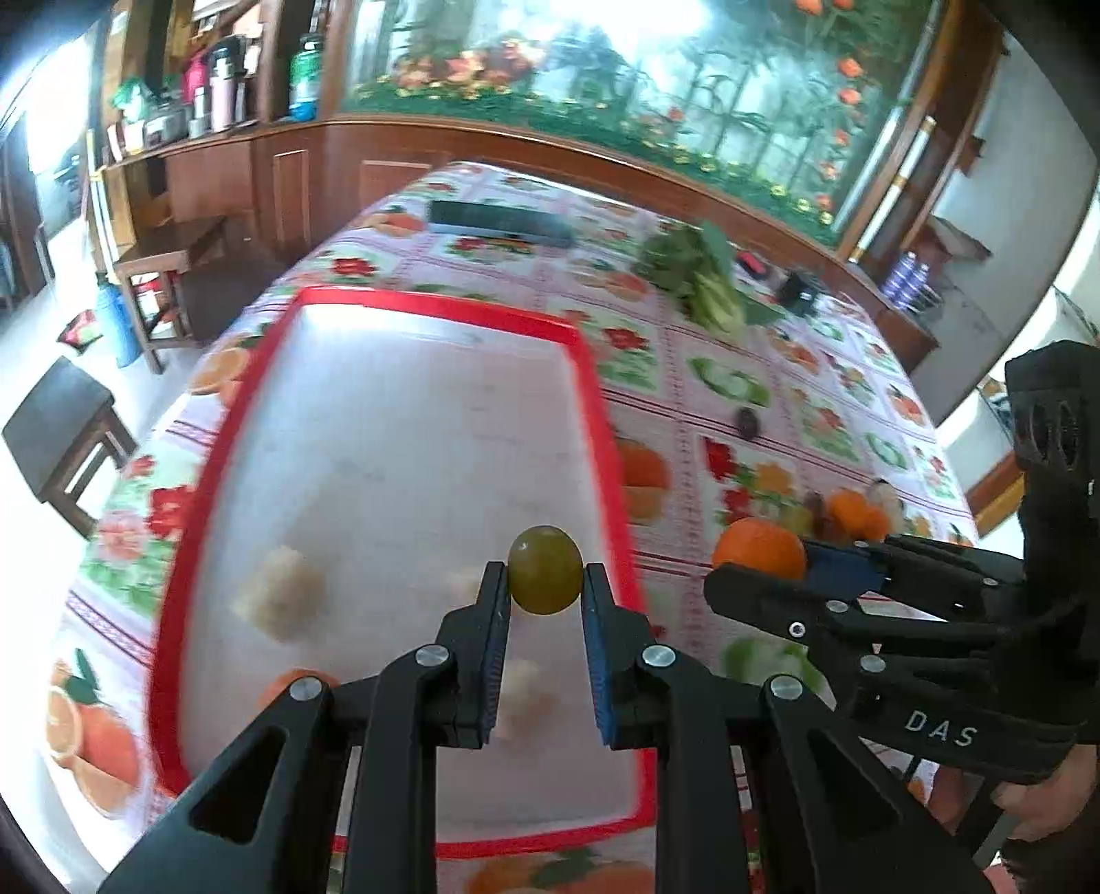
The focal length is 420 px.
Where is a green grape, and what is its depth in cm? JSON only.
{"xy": [545, 569], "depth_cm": 11.2}
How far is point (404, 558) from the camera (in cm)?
18.4
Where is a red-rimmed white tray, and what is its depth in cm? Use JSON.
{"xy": [441, 303], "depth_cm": 26.3}
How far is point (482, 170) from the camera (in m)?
0.529
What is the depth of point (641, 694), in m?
0.073
